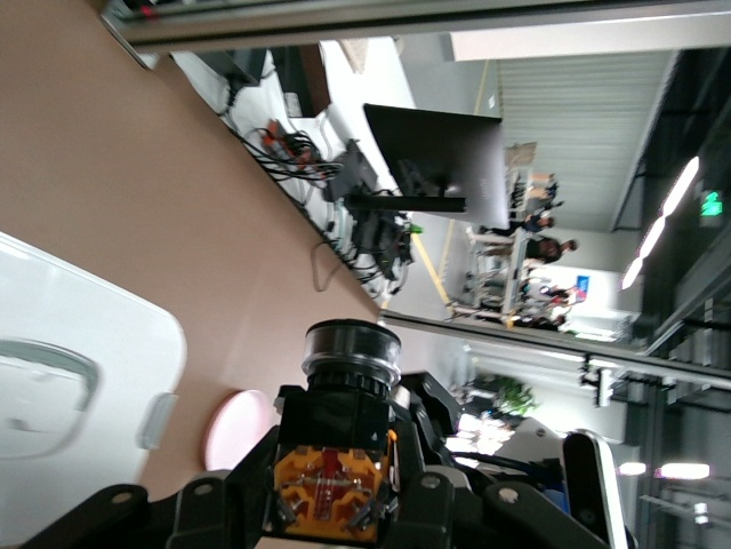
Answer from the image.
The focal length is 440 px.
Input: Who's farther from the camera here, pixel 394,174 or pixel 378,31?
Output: pixel 394,174
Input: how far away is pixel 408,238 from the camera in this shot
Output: 147.5 cm
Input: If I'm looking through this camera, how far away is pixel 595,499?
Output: 23.6 cm
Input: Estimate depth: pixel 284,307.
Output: 100.3 cm
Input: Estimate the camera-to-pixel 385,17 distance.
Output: 42.4 cm
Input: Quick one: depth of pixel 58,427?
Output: 40.2 cm
